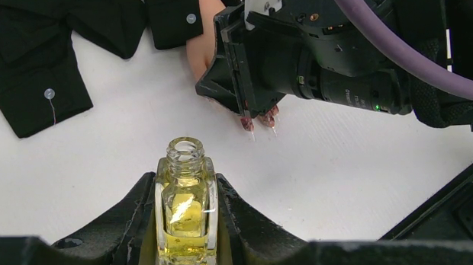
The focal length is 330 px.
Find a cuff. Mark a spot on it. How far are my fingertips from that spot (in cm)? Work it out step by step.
Where the fingertips would meet: pixel (187, 180), depth ≈ 14.9 cm
Cuff: pixel (174, 17), depth ≈ 40.3 cm
Forward = object depth − fingertip depth = 40.3 − 14.9 = 25.4 cm
Right of the fingertips ≈ -1.9 cm
Down from the fingertips ≈ -16.7 cm
Total distance = √(forward² + right² + down²) = √(25.4² + (-1.9)² + (-16.7)²) = 30.5 cm
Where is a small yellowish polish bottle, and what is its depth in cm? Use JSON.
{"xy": [185, 178], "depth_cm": 11.7}
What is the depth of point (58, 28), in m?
0.385
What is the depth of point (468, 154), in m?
0.458
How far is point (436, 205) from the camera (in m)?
0.427
